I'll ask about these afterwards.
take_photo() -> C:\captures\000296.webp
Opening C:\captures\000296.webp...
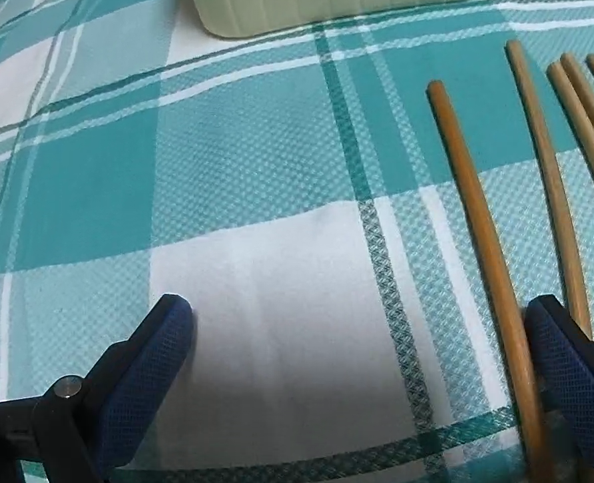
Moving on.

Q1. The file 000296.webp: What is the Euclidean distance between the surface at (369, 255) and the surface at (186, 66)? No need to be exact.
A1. 0.13 metres.

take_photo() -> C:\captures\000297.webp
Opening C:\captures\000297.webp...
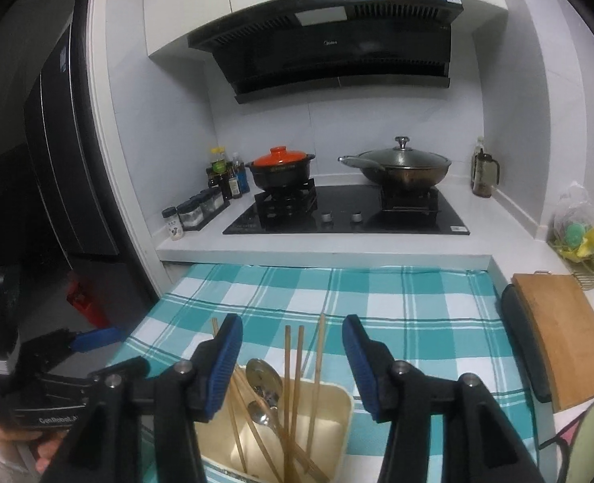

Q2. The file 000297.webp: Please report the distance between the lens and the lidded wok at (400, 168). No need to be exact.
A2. 0.61 metres.

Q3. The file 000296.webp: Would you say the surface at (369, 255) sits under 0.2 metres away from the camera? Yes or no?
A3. Yes.

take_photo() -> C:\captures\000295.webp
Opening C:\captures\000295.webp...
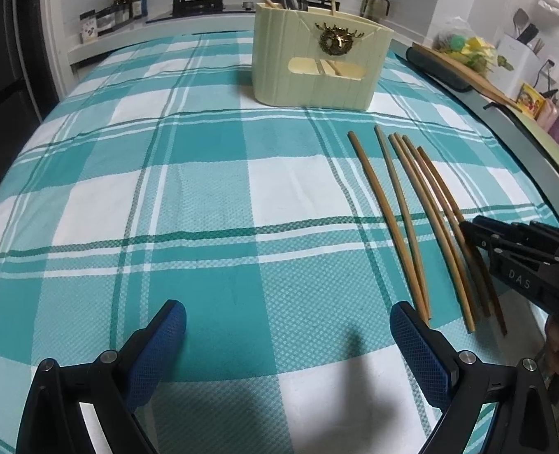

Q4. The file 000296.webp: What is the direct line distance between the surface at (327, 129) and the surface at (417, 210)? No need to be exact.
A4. 0.05 metres.

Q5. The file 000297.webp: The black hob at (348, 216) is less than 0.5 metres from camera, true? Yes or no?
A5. No.

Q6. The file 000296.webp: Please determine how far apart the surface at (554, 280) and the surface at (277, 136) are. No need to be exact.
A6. 0.11 metres.

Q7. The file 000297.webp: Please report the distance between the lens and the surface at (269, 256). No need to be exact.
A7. 0.65 metres.

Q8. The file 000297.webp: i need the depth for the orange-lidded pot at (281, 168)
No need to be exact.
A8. 0.78 metres.

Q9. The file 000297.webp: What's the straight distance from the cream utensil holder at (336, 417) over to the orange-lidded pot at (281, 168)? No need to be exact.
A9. 0.70 metres.

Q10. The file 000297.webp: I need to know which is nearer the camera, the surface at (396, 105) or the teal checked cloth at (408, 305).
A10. The teal checked cloth at (408, 305).

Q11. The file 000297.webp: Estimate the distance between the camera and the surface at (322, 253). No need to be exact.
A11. 0.60 metres.

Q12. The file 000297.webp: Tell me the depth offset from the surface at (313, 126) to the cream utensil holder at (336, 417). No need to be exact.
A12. -0.72 metres.

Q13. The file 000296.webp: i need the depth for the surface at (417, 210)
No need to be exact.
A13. 0.13 metres.

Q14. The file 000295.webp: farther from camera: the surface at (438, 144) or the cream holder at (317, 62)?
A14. The surface at (438, 144).

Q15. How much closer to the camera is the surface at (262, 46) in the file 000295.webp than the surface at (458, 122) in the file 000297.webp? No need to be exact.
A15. 0.57 metres.

